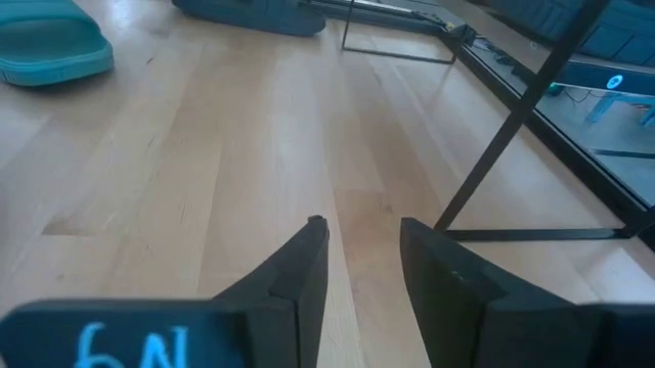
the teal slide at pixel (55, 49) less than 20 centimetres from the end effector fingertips no
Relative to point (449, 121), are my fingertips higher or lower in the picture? lower
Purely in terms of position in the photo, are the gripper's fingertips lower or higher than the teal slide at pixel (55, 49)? lower
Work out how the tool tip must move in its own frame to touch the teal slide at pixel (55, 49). left by 26.6 centimetres, up by 6.6 centimetres, forward by 23.2 centimetres
